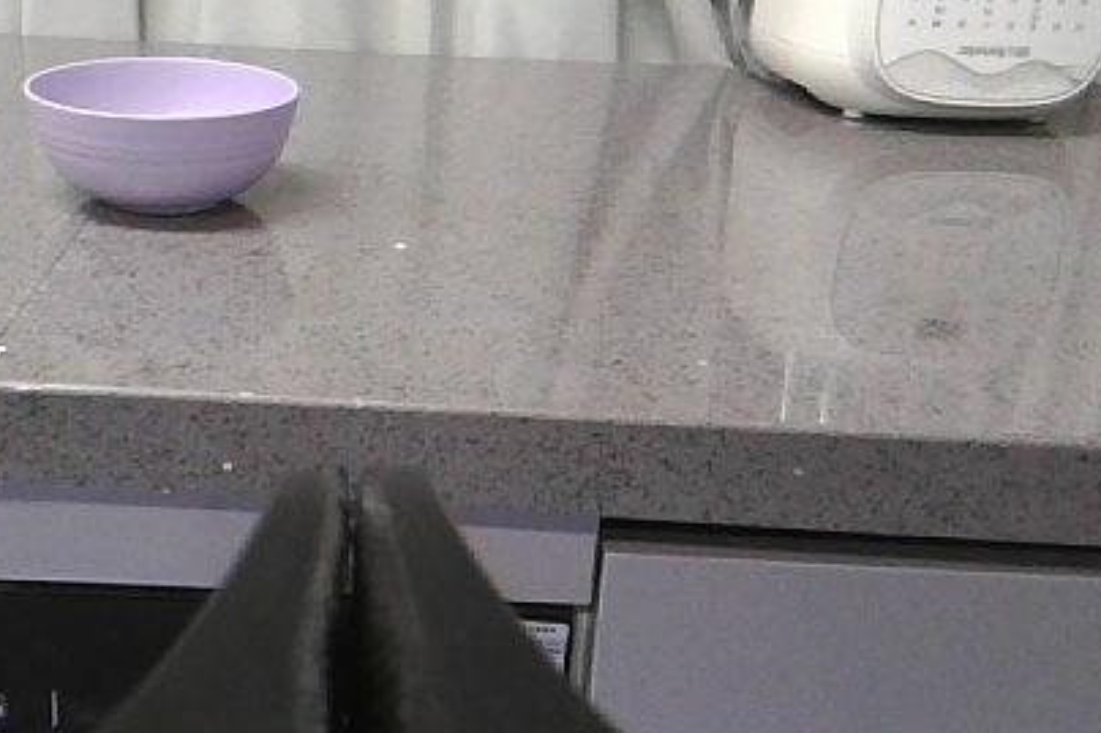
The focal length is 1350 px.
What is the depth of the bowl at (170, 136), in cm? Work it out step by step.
Physical size ≈ 11.5 cm
Edge pixels: (39, 136), (287, 136)
Size in pixels = 287 - 39 = 248 px
Depth = focal length × physical size / size in pixels = 1350 × 11.5 / 248 = 62.6 cm
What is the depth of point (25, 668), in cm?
52.7
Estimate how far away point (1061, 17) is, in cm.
84.2
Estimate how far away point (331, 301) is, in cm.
55.9
